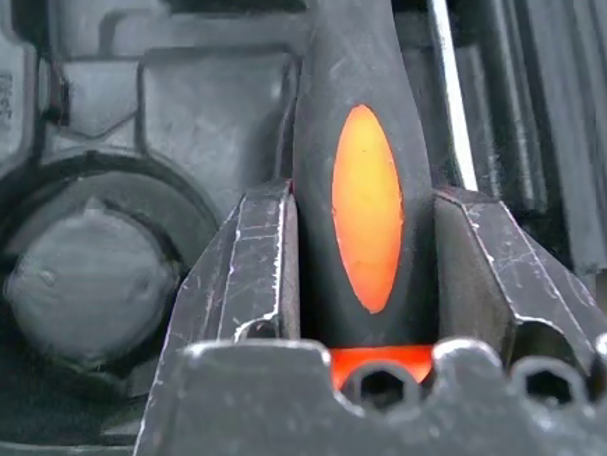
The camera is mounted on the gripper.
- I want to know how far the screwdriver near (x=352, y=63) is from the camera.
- 8.8 centimeters
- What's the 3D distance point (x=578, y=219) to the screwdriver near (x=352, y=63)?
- 6.4 centimeters
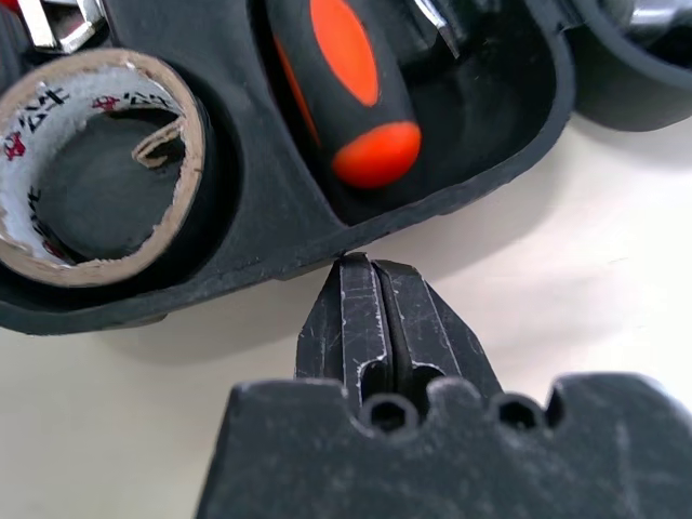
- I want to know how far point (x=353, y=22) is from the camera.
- 10.8 centimeters
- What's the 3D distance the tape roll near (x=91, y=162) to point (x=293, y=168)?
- 6.1 centimeters
